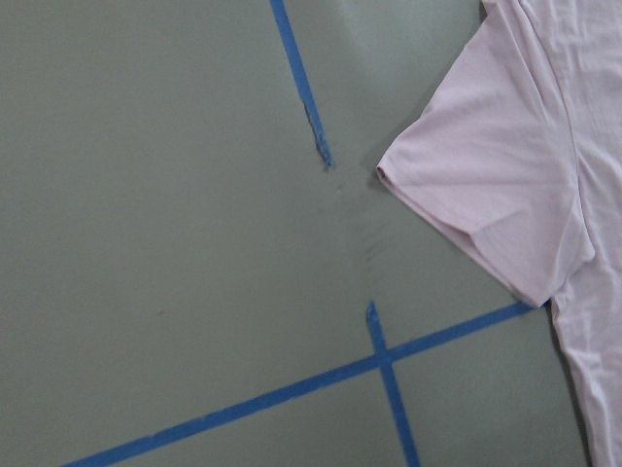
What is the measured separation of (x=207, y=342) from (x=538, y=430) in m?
0.261

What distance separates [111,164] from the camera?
321 millimetres

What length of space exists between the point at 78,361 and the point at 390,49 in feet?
1.077

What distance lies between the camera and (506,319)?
35.5 centimetres

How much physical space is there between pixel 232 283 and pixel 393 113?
18.3 centimetres

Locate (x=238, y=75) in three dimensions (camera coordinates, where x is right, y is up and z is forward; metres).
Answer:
(-0.055, 0.122, 0.343)

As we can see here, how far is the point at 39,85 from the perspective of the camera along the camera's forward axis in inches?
12.59

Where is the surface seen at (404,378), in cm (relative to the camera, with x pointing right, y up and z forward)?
(6.9, -10.6, 33.6)

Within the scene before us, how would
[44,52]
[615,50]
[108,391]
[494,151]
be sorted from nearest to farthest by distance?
[108,391]
[44,52]
[494,151]
[615,50]

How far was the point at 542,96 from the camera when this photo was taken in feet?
1.255

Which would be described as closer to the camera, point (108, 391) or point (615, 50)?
point (108, 391)

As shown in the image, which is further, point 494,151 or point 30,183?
point 494,151

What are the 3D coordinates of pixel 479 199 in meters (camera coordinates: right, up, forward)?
(0.135, 0.029, 0.362)

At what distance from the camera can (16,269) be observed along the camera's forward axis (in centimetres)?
30.3

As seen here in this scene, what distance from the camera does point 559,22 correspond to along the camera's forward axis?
15.52 inches

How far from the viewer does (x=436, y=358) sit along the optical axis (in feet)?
1.122

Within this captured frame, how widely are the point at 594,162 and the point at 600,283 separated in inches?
4.01

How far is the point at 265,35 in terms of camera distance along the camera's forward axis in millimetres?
351

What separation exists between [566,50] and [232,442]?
0.418 metres

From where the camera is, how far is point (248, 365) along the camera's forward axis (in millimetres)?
319

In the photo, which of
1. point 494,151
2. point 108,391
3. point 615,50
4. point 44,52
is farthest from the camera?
point 615,50

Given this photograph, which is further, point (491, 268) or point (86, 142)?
point (491, 268)

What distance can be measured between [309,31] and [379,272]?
19.7cm
